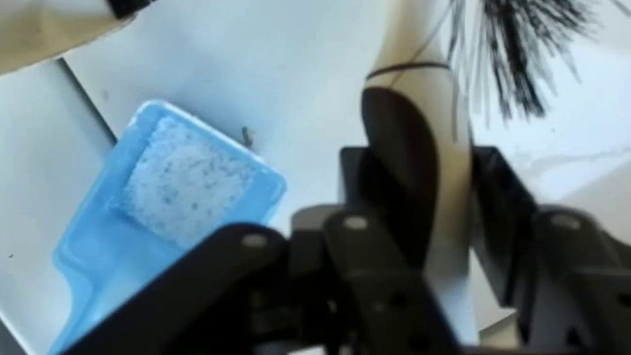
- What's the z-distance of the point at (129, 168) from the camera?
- 28.1 cm.
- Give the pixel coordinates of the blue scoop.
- (185, 182)
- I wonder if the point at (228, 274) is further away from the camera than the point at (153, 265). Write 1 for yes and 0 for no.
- 0
